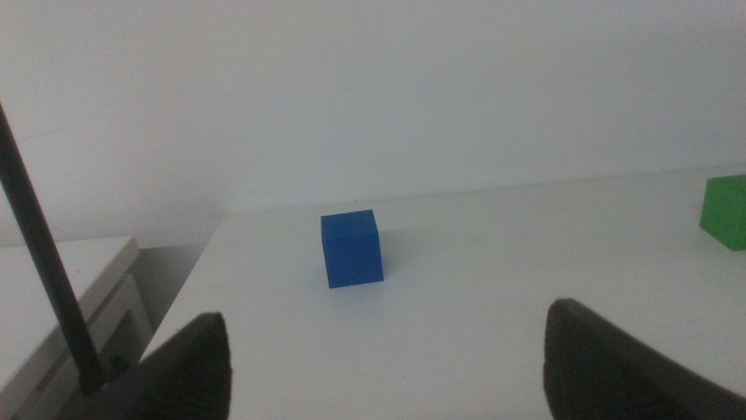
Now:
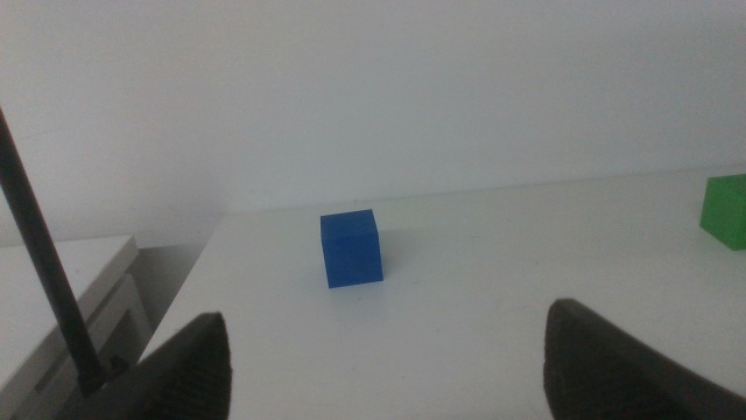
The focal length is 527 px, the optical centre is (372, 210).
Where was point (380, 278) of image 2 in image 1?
[380, 278]
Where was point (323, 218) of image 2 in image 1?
[324, 219]
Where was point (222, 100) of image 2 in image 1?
[222, 101]
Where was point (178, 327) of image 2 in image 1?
[179, 327]
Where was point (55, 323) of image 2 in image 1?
[56, 323]
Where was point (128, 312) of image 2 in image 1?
[129, 312]
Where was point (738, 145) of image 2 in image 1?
[738, 146]
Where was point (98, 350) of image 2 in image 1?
[99, 350]
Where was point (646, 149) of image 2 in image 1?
[646, 150]
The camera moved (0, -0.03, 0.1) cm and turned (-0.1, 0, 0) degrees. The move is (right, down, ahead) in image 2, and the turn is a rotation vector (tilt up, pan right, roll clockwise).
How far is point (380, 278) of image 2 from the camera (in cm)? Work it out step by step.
In image 1: (380, 278)
Lens distortion: small
With the camera's turn undone = (380, 278) rotated by (0.1, 0, 0) degrees = (380, 277)
Parallax in y = 277 − 278 = -1 px, too small to triangulate
Depth ≈ 49.2 cm
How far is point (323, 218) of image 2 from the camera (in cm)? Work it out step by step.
In image 1: (324, 219)
Lens distortion: small
With the camera's turn undone = (324, 219) rotated by (0.1, 0, 0) degrees = (324, 218)
Parallax in x = 324 − 323 = 1 px, too small to triangulate
Depth ≈ 51.6 cm
